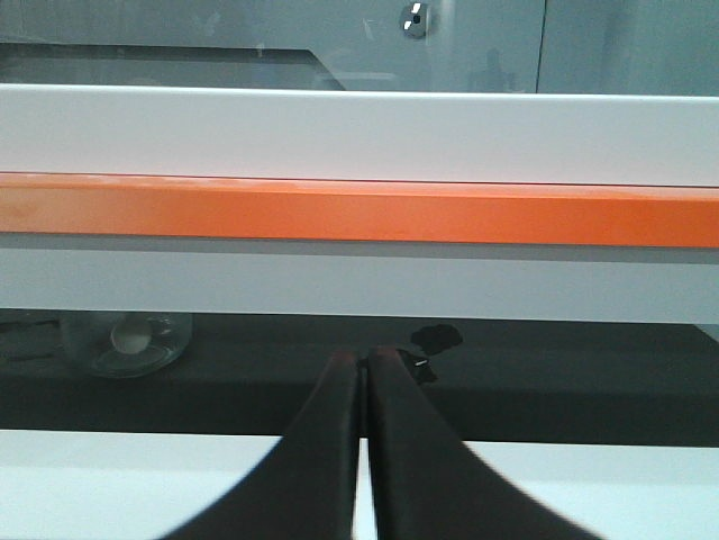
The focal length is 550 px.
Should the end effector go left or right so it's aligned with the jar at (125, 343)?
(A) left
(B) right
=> A
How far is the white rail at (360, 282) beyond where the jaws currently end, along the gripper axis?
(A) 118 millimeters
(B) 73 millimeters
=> A
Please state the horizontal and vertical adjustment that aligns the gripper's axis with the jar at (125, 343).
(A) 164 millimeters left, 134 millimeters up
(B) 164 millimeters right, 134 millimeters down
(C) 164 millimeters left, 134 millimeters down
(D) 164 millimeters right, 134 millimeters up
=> C
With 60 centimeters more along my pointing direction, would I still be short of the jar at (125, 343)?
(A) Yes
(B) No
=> B
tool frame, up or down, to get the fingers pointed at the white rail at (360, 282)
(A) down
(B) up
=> A
